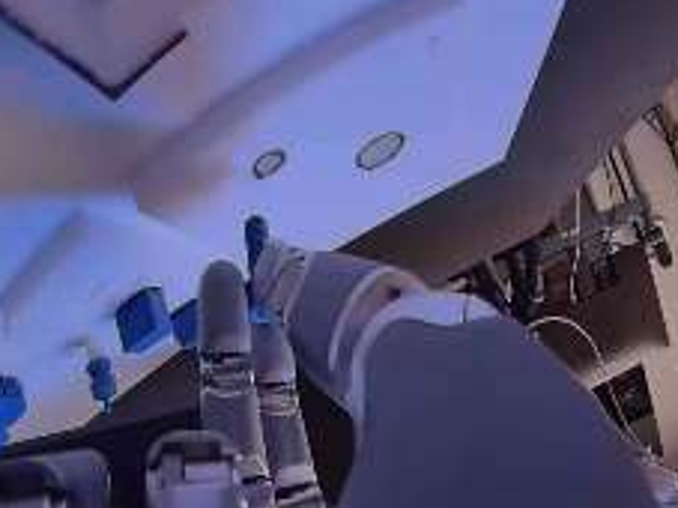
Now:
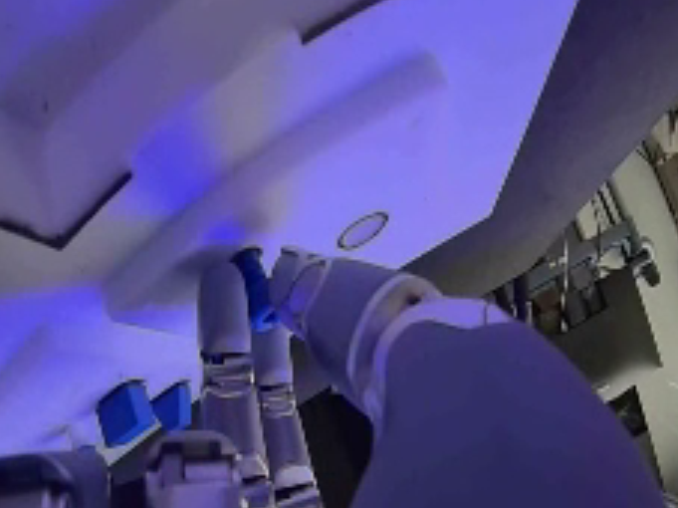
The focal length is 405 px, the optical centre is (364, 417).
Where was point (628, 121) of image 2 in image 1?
[642, 77]
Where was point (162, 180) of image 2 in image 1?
[198, 69]
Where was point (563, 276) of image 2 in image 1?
[574, 247]
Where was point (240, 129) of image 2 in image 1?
[274, 27]
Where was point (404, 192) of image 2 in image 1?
[420, 115]
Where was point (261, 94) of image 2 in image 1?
out of view
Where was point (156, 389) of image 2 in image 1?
[175, 303]
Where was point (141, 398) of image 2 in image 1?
[160, 308]
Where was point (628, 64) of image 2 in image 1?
[640, 15]
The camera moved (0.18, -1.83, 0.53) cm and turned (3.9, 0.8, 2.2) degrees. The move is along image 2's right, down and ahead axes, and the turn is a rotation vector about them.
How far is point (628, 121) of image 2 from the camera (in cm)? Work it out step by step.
Match in image 1: (642, 77)
Lens distortion: too large to triangulate
Estimated depth ~ 20.1 cm
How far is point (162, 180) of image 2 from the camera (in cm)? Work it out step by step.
Match in image 1: (198, 69)
Lens distortion: too large to triangulate
Estimated depth ~ 7.9 cm
